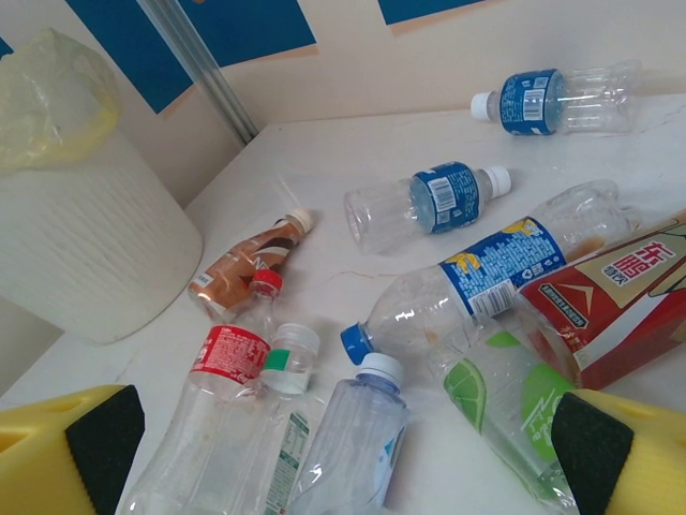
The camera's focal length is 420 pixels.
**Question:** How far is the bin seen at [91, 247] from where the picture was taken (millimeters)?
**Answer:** 458mm.

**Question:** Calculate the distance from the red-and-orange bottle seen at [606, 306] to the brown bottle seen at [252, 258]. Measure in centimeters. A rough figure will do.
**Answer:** 32cm.

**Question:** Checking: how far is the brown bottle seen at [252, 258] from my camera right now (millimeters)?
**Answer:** 448mm.

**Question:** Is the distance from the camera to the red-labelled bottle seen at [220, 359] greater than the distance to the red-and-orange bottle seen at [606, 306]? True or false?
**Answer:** True.

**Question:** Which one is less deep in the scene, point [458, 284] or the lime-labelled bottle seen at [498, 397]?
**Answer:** The lime-labelled bottle seen at [498, 397].

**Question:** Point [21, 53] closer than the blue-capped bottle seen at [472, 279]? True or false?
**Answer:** False.

